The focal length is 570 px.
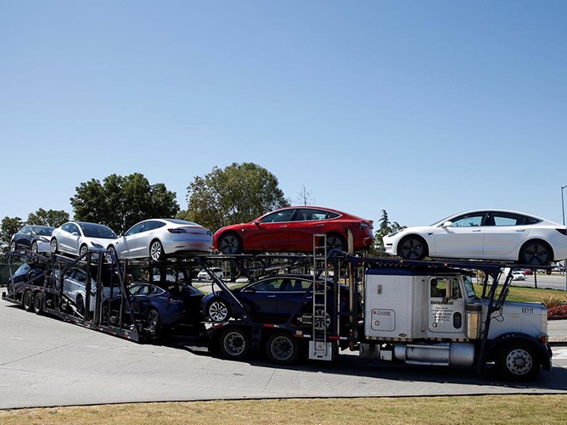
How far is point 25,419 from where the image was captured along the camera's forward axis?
8.18 m

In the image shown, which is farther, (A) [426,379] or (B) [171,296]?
(B) [171,296]

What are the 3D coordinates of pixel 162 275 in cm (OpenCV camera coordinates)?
(-352, 183, 1647)

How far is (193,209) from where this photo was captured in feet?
146

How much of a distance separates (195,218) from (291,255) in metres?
31.9

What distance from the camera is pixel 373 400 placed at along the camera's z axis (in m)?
9.80

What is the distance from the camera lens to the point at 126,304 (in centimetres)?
1629

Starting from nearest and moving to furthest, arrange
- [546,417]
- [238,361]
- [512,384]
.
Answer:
[546,417] → [512,384] → [238,361]

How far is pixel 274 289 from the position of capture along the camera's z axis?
13.6 metres

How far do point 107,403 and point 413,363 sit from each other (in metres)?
6.21

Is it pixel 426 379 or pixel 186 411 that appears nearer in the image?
pixel 186 411

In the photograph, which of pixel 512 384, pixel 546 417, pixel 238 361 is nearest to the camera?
pixel 546 417

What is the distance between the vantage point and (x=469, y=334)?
39.0 ft

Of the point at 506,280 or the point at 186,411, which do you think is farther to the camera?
the point at 506,280

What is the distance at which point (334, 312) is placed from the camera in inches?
495

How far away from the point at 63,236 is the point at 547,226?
14800 mm

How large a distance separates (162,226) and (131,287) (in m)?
2.60

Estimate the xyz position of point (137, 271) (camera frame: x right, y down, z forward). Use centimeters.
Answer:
(-549, 223, 2125)

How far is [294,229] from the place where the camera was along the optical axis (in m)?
13.9

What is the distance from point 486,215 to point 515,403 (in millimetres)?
4487

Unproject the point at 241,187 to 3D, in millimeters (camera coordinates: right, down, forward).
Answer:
(-3261, -1900, 43952)

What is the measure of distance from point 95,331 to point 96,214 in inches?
1159

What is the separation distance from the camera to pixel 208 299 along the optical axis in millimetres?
14258
